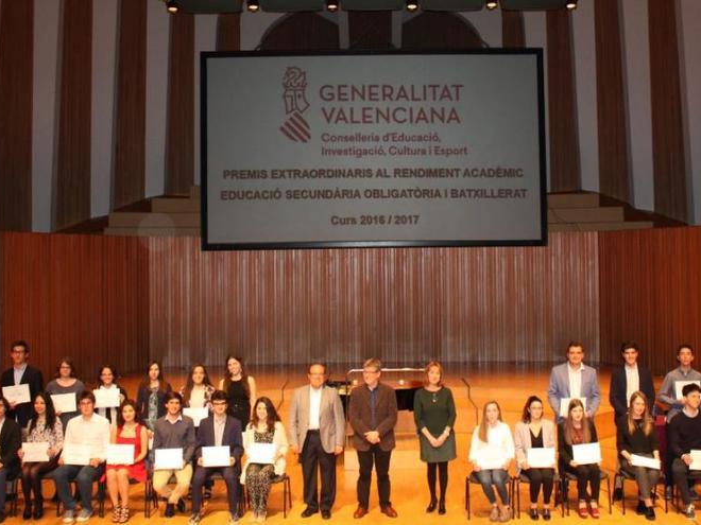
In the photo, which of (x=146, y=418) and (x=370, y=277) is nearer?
(x=146, y=418)

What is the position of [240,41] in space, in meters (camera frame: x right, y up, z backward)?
(-1.76, 3.55, -13.83)

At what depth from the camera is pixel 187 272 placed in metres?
12.9

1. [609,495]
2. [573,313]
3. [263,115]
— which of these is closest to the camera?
[609,495]

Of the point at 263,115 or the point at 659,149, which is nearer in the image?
the point at 263,115

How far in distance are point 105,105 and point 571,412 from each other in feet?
29.7

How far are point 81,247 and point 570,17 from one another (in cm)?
799

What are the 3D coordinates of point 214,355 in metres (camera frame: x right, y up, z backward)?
(-2.04, -1.40, -12.92)

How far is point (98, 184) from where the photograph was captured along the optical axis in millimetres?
12810

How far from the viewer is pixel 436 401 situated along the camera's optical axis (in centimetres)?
655

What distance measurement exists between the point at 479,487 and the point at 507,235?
3.95 metres

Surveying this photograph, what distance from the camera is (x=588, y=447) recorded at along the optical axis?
6.23 m

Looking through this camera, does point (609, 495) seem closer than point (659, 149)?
Yes

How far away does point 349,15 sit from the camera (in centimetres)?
1461

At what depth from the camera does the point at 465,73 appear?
10197 millimetres

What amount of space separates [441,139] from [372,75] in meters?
1.12

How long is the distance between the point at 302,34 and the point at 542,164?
6023 mm

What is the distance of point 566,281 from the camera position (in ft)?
41.9

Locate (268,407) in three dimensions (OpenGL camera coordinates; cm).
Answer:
(-61, -108, -642)

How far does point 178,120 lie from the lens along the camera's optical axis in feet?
42.9

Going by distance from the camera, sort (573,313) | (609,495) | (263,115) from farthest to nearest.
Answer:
(573,313), (263,115), (609,495)

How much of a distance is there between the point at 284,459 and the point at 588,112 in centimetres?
869

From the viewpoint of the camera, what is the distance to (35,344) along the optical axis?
1043cm
